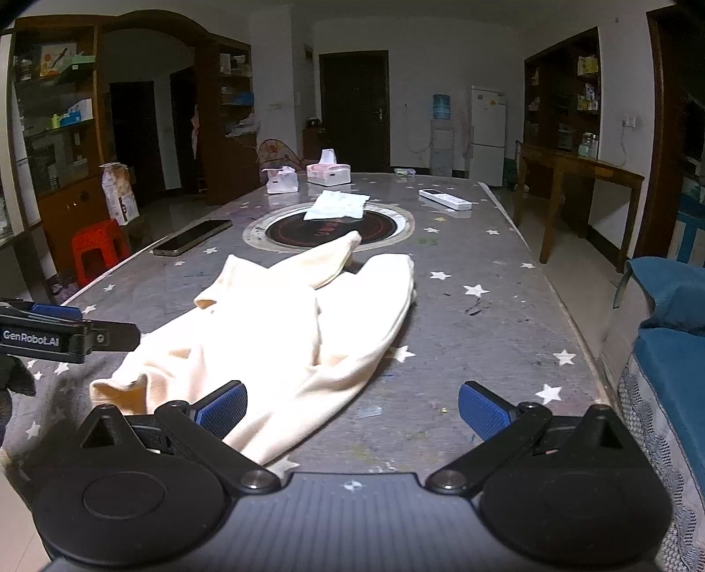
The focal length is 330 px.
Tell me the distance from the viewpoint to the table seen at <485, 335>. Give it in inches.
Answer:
The table seen at <485, 335> sits about 11.2 in away.
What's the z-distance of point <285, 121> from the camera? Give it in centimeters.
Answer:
The depth is 368.6 cm.
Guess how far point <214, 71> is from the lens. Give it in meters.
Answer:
Estimated at 2.754 m.
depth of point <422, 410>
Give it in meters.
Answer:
I'd say 0.215 m.
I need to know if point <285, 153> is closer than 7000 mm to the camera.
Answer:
Yes.
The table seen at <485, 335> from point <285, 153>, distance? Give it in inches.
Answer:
The distance is about 164.9 in.
